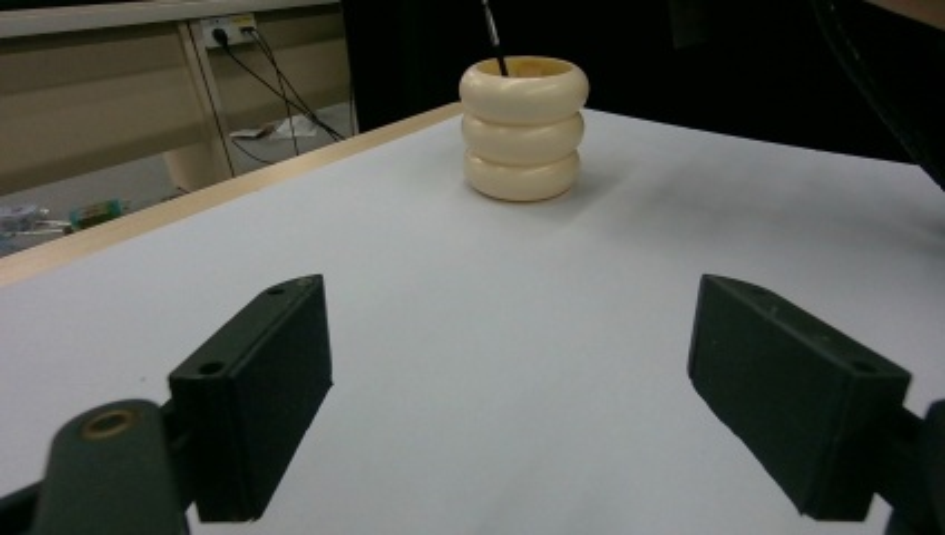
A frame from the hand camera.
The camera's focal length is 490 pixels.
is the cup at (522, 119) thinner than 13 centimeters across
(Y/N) Y
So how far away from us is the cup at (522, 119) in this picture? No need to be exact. 36 centimeters from the camera.
